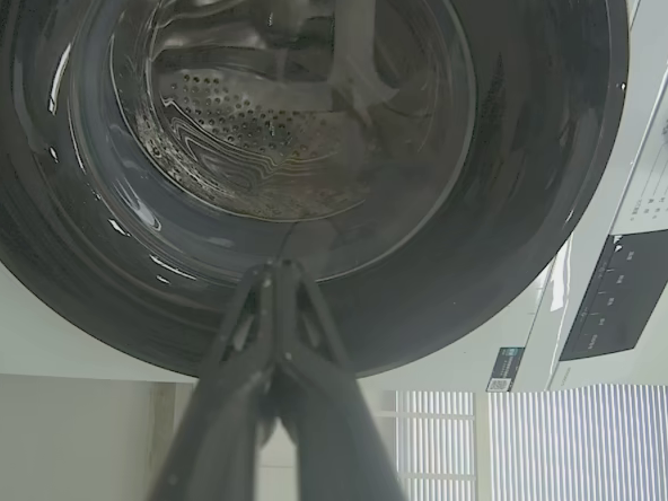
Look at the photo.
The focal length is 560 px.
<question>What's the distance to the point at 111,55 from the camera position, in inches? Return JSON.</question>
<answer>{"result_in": 17.0}</answer>
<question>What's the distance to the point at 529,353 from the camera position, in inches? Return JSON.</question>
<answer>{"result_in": 22.9}</answer>
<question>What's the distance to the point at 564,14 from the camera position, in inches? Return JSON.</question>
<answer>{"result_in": 14.1}</answer>
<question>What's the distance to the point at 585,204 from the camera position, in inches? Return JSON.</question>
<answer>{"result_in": 16.8}</answer>
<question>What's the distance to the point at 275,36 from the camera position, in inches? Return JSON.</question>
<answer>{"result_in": 17.4}</answer>
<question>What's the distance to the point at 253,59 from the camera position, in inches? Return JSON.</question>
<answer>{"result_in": 17.9}</answer>
